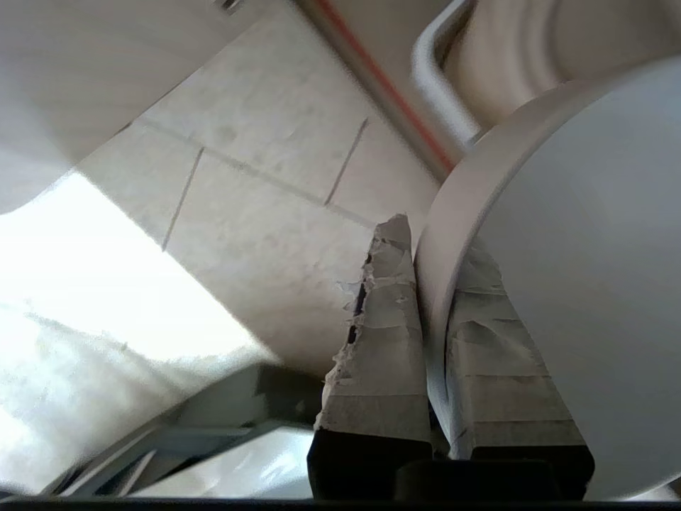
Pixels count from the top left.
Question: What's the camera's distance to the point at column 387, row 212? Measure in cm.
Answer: 67.0

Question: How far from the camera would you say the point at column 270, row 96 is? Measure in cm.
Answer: 62.4

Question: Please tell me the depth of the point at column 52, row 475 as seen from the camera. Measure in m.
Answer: 0.784

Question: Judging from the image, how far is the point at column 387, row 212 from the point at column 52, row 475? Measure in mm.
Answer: 690

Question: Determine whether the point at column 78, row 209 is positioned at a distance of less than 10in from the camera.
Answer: no

